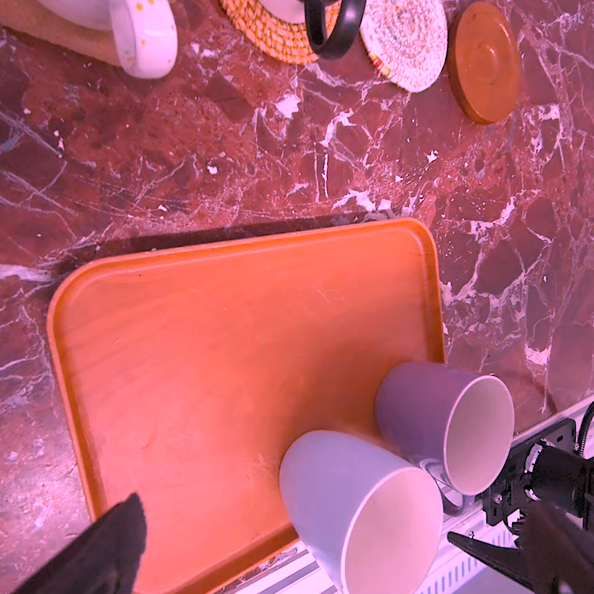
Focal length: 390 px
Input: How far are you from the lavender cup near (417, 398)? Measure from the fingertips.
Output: 9.2 in
